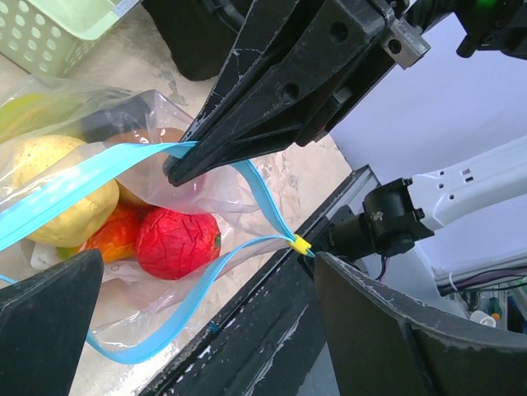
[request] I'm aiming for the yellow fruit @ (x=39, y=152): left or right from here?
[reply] To grasp the yellow fruit @ (x=39, y=152), the jaws have to slide left.
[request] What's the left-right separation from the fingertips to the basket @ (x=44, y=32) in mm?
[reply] The side-to-side move that centers the gripper on the basket is 147 millimetres left.
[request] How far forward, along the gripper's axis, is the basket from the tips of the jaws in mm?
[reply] Looking down the gripper's axis, the fingertips are behind the basket by 226 millimetres.
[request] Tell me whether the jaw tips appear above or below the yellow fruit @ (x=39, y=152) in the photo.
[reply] The jaw tips appear below the yellow fruit @ (x=39, y=152) in the photo.
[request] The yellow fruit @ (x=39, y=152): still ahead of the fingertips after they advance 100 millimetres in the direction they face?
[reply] No.
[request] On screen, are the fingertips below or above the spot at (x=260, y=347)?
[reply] In the frame, the fingertips are above the spot at (x=260, y=347).
